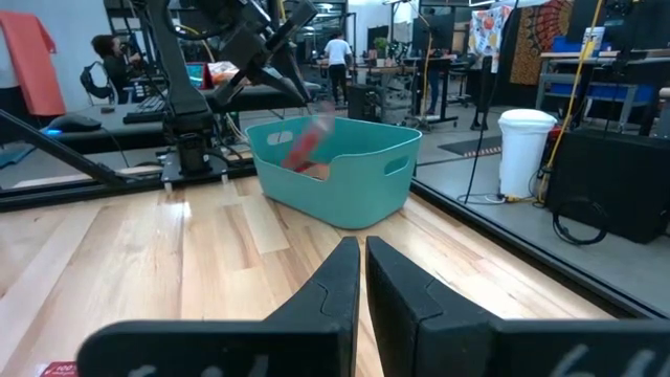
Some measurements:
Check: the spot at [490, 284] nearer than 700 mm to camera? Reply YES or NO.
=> YES.
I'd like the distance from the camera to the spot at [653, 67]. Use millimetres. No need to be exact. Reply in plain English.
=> The estimated depth of the spot at [653, 67] from the camera is 2145 mm.
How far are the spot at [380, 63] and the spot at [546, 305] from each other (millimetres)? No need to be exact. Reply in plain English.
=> The distance separating the spot at [380, 63] and the spot at [546, 305] is roughly 3875 mm.
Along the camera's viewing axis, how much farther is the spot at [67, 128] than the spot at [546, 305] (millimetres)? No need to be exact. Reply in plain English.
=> From the viewpoint, the spot at [67, 128] is farther than the spot at [546, 305] by approximately 520 mm.
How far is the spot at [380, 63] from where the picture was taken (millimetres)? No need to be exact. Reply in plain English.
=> The depth at the spot at [380, 63] is 3882 mm.
